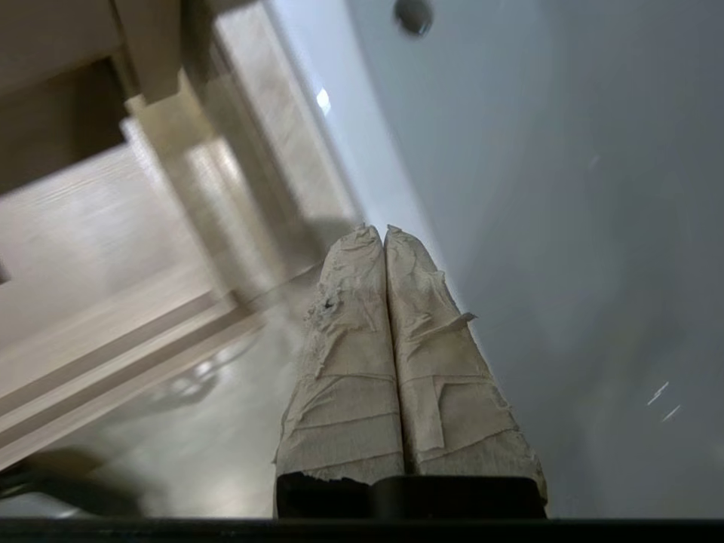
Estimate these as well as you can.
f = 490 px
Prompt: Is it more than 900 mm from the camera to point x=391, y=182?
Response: No.

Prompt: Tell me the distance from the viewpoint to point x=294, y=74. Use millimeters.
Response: Roughly 451 mm from the viewpoint.

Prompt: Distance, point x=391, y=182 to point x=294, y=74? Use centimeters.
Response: Best guess: 13.7 cm.

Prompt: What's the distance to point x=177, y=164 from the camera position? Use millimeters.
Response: Its depth is about 668 mm.

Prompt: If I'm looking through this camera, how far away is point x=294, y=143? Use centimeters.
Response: Depth: 46.6 cm.

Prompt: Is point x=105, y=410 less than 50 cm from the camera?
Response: No.

